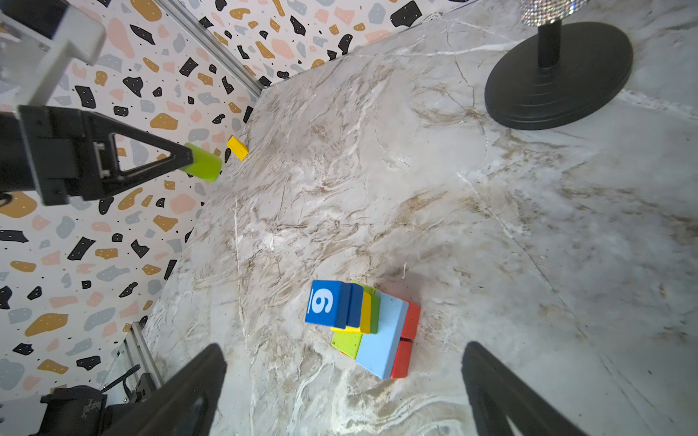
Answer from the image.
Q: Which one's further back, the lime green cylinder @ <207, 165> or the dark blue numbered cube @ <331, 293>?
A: lime green cylinder
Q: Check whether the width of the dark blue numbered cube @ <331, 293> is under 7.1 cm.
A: Yes
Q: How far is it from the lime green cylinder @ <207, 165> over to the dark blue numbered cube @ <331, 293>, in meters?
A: 0.197
